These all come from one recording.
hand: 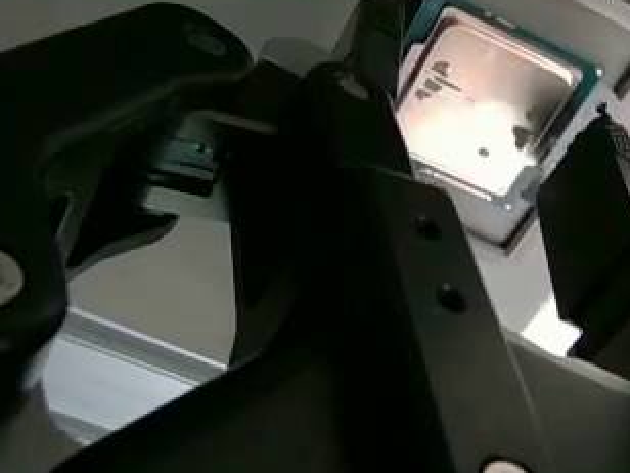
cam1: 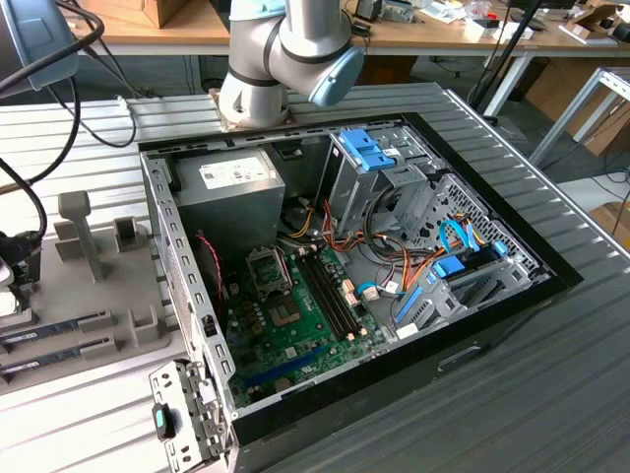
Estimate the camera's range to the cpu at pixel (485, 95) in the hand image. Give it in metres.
0.153 meters
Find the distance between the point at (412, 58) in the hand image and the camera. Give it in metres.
0.151 meters
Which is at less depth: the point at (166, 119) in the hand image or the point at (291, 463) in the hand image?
the point at (291, 463) in the hand image
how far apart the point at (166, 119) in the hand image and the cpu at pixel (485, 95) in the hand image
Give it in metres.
0.072 meters
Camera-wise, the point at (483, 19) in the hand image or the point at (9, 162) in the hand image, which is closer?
the point at (9, 162) in the hand image
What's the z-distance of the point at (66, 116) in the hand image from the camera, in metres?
0.088 meters
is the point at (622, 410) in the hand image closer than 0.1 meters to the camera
yes
